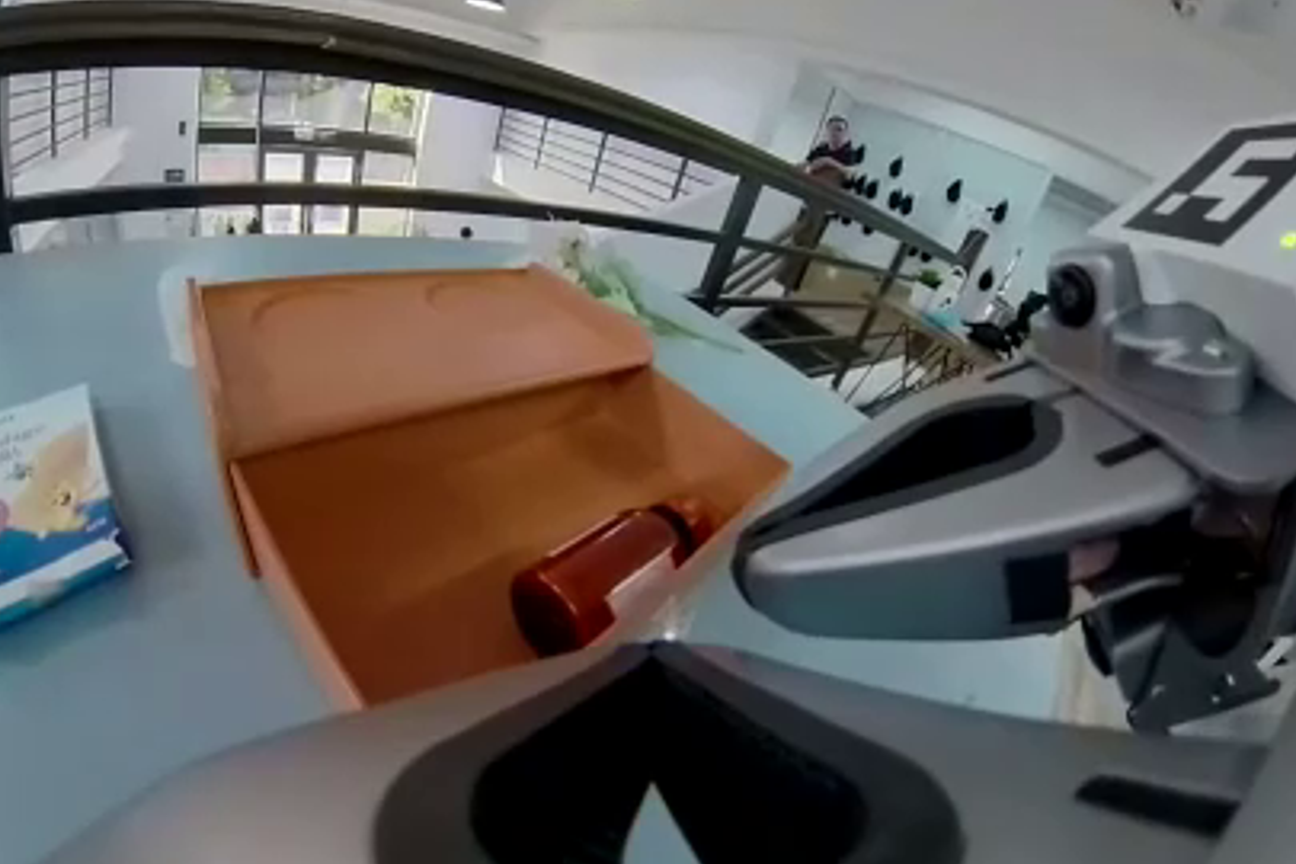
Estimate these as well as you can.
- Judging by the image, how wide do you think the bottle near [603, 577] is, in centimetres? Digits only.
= 3.6
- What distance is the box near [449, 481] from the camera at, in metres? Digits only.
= 0.242
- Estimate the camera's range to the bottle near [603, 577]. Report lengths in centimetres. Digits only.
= 17.5
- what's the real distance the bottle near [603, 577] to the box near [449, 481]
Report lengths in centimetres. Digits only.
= 11.2
